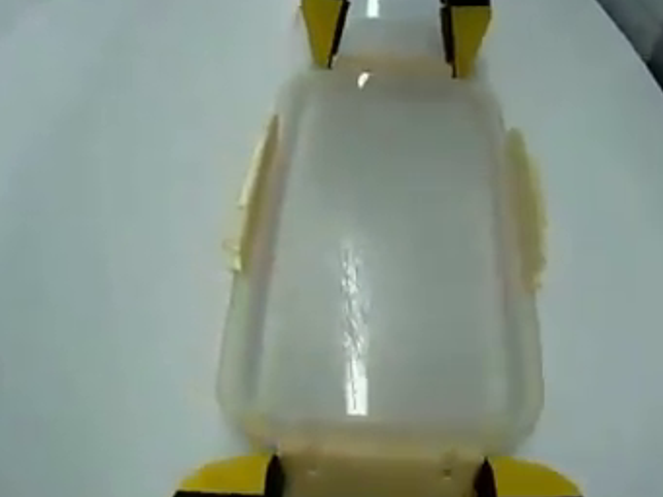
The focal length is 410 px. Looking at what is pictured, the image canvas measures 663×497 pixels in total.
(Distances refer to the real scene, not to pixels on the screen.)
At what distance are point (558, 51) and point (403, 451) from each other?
10.52 inches

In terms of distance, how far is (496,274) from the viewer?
15.0cm

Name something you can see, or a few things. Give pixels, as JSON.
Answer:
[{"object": "white table", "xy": [20, 235]}, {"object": "clear plastic food container", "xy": [380, 255]}]

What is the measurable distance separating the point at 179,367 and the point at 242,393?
0.027 metres

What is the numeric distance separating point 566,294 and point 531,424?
2.19 inches

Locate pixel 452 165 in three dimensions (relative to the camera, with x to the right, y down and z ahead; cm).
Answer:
(5.3, -3.8, 17.7)

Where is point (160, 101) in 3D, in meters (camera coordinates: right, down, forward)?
(-0.102, -0.086, 0.216)

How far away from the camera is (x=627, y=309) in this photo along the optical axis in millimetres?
140

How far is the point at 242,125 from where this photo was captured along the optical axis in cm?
20.0

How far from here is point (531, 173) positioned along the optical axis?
0.174m

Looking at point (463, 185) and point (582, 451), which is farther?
point (463, 185)

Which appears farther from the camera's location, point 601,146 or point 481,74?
point 481,74

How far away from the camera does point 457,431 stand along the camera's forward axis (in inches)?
4.80

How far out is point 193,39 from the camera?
248 millimetres

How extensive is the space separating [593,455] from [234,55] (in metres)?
0.278

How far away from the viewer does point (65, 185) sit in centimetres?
19.2

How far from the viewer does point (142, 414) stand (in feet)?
0.440

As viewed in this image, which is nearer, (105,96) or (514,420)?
(514,420)
